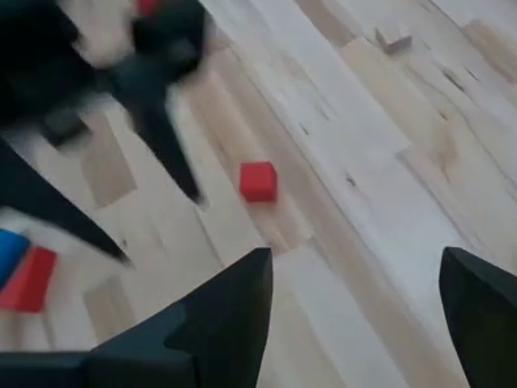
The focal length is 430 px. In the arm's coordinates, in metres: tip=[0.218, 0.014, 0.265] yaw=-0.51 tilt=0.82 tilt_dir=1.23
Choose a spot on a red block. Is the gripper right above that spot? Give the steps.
Red block: at (23, 292)
Where the gripper would land: (388, 361)
Offset right in the picture ≈ -0.327 m
Offset up in the picture ≈ 0.056 m
Picture right, in the arm's axes = (cos(yaw), sin(yaw)) = (cos(-0.51), sin(-0.51)) = (0.873, -0.488)
Picture up, in the arm's axes = (-sin(yaw), cos(yaw)) = (0.488, 0.873)
Move = offset right * picture right + offset up * picture up = -0.327 * (0.873, -0.488) + 0.056 * (0.488, 0.873) = (-0.258, 0.208) m
New position = tip + move = (0.218, 0.014) + (-0.258, 0.208) = (-0.040, 0.222) m
Length of the move = sqrt((-0.258)^2 + 0.208^2) = 0.331 m
Lined up (within 0.02 m)? 0.331 >= 0.02, so no
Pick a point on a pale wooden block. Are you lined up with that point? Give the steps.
Pale wooden block: at (391, 31)
Where the gripper would land: (388, 361)
Offset right in the picture ≈ 0.025 m
Offset up in the picture ≈ 0.344 m
Picture right, in the arm's axes = (cos(yaw), sin(yaw)) = (cos(-0.51), sin(-0.51)) = (0.873, -0.488)
Picture up, in the arm's axes = (-sin(yaw), cos(yaw)) = (0.488, 0.873)
Move = offset right * picture right + offset up * picture up = 0.025 * (0.873, -0.488) + 0.344 * (0.488, 0.873) = (0.190, 0.288) m
New position = tip + move = (0.218, 0.014) + (0.190, 0.288) = (0.408, 0.302) m
Length of the move = sqrt(0.190^2 + 0.288^2) = 0.345 m
Lined up (within 0.02 m)? 0.345 >= 0.02, so no
